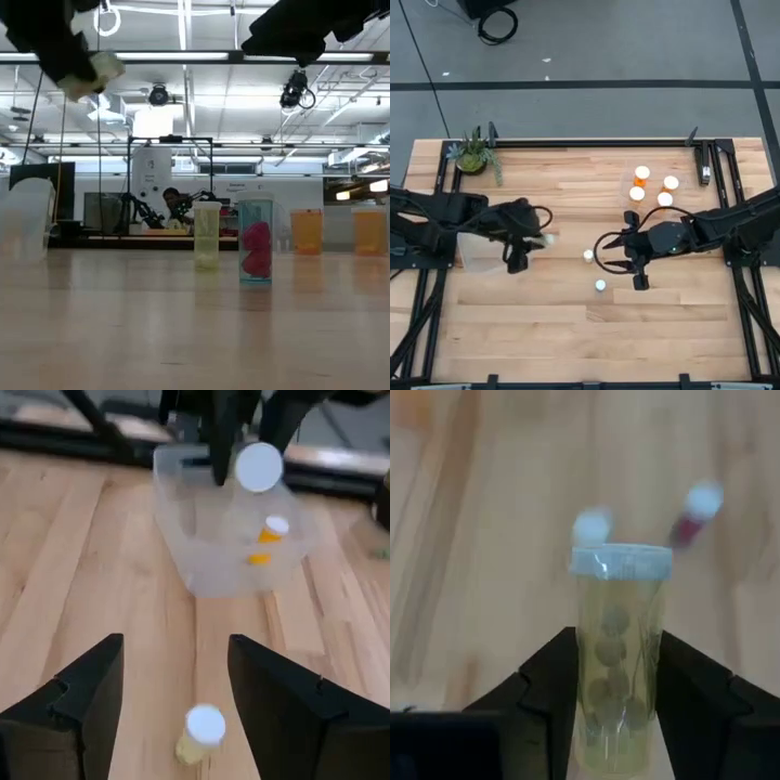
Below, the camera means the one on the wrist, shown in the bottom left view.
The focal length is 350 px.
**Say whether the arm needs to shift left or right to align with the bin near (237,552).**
right

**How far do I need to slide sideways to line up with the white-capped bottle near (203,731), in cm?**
right: 2.6 cm

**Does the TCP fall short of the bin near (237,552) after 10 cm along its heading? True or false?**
true

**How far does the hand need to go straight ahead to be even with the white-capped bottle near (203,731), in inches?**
approx. 3.4 in

